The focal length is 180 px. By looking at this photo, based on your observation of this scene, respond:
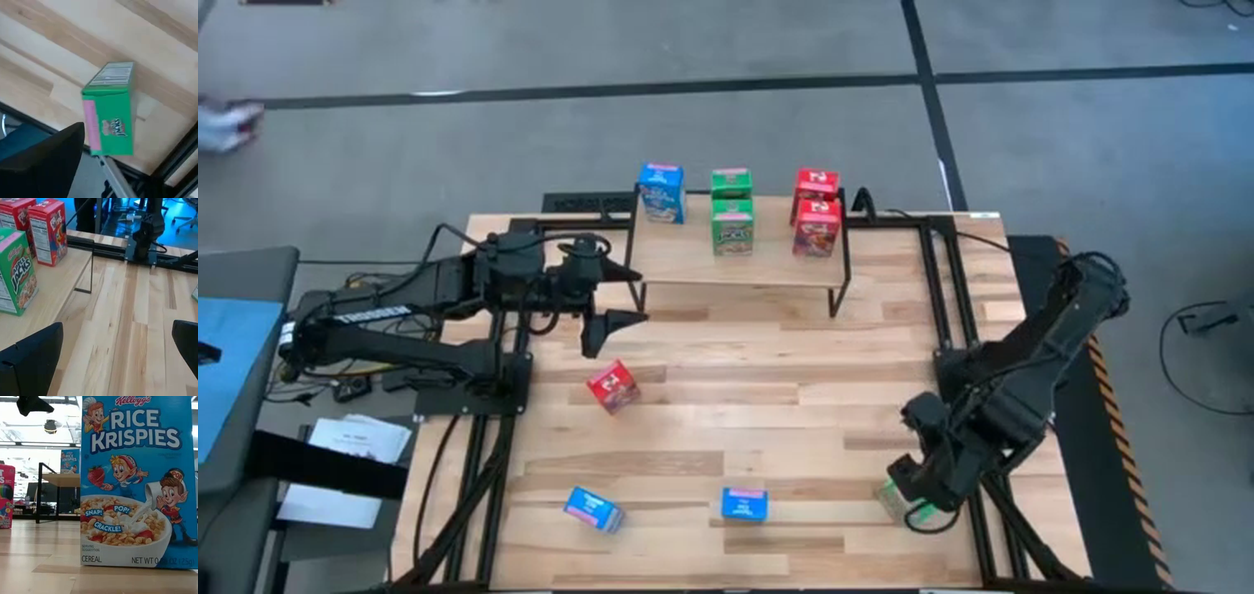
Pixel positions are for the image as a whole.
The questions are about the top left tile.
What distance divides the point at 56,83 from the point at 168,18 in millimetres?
196

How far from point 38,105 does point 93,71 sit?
0.399 feet

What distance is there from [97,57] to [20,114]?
181 mm

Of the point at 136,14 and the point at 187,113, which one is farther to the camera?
the point at 187,113

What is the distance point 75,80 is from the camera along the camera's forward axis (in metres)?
0.293

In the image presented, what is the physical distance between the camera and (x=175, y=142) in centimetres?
29.6

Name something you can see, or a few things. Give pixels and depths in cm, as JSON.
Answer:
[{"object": "lone green cereal box", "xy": [110, 110], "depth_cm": 15.8}]

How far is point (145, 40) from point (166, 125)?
142 mm

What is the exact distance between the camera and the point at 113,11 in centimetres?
23.7

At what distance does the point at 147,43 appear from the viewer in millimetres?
242

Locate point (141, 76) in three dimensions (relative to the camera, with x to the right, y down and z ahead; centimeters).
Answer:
(6.5, -3.4, 26.3)

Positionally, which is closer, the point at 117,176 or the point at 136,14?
the point at 136,14

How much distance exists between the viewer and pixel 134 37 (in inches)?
9.61

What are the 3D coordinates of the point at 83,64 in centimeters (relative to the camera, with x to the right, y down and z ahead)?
(-2.3, -5.3, 27.9)

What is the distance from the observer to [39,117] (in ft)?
1.123

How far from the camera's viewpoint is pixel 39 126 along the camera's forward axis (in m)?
0.347

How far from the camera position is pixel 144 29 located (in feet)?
0.775

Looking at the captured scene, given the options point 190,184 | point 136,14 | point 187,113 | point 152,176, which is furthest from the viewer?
point 152,176
